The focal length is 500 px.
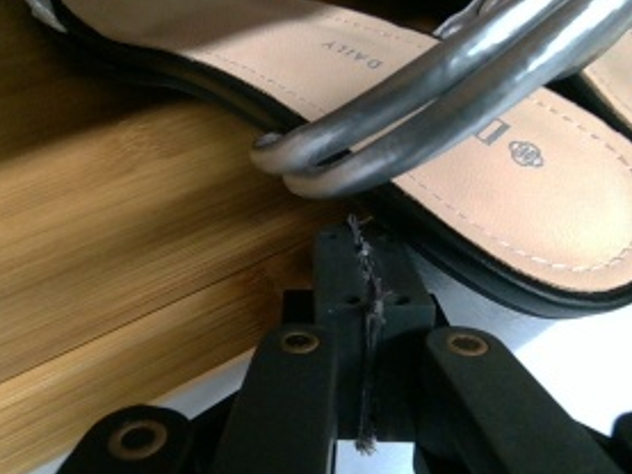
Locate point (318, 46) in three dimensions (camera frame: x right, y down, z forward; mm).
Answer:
(1, -47, 122)

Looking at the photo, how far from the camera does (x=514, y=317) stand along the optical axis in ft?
0.484

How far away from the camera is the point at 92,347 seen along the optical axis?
0.394 ft

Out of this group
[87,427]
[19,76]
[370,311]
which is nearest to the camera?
[370,311]

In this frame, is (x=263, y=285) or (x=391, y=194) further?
(x=263, y=285)

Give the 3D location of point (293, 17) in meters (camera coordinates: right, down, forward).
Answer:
(-0.006, -0.059, 0.131)

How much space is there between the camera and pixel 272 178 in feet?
0.496

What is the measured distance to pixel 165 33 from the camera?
0.135 m

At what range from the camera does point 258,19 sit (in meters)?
0.134

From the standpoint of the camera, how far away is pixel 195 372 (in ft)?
0.400

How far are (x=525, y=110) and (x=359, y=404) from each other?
59mm

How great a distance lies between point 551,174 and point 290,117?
55 millimetres

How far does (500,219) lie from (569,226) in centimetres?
1.2

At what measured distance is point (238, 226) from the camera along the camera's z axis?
0.470 ft

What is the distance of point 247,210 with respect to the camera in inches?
5.75

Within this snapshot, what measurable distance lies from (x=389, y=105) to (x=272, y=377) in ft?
0.151

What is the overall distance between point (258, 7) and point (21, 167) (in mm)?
83

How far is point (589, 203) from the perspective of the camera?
3.65 inches

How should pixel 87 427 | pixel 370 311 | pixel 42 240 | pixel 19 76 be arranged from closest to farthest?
pixel 370 311 → pixel 87 427 → pixel 42 240 → pixel 19 76

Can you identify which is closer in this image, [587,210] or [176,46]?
[587,210]

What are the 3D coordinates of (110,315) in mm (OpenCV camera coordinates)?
(-54, 21, 128)

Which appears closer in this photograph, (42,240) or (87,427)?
(87,427)
